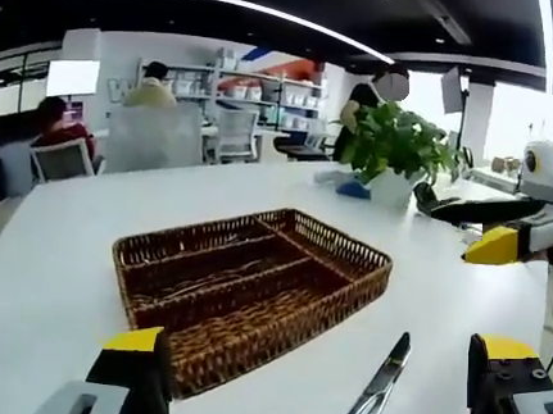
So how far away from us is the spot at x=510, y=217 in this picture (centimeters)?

approx. 21.3 centimeters

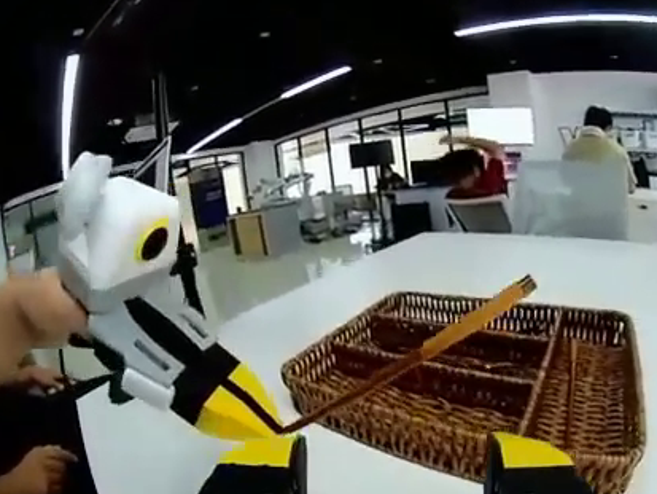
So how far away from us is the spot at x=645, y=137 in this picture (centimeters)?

approx. 285.1 centimeters

